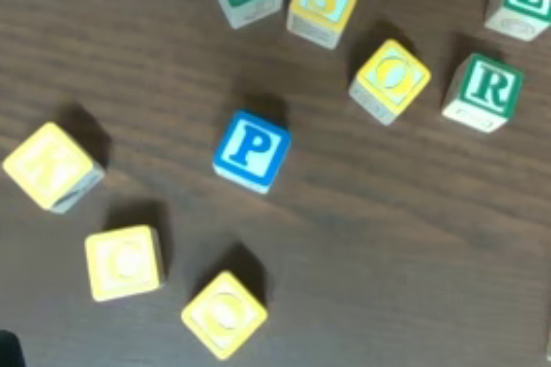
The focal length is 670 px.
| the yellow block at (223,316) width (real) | 3.1 cm |
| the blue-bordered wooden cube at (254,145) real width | 3.1 cm |
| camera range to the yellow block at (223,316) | 31.1 cm |
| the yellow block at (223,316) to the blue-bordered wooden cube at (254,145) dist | 8.2 cm |
